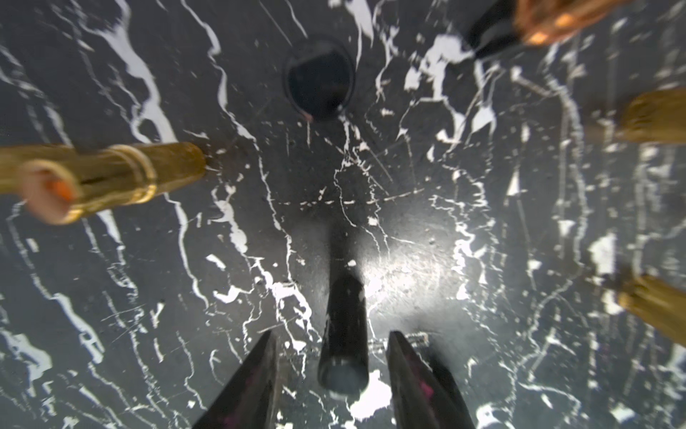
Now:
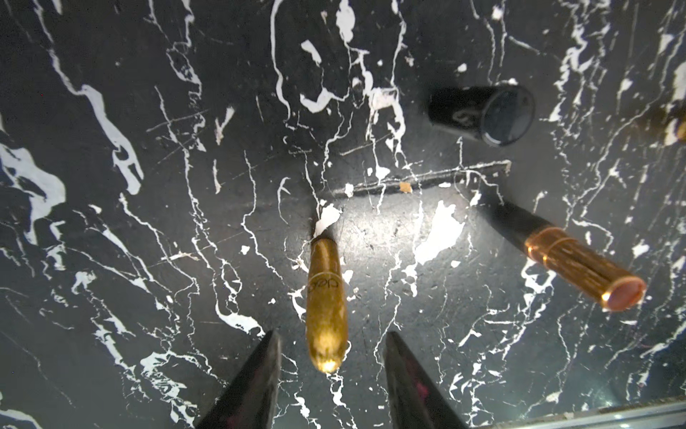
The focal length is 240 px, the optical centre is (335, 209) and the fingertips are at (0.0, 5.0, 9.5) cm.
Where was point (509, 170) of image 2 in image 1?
[427, 341]
